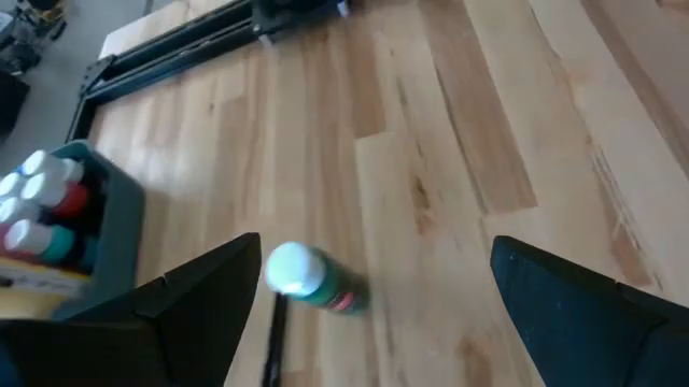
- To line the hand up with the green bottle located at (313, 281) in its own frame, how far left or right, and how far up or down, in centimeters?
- left by 2.8 centimetres, down by 5.4 centimetres
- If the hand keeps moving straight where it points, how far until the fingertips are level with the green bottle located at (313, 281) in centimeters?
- 6.8 centimetres
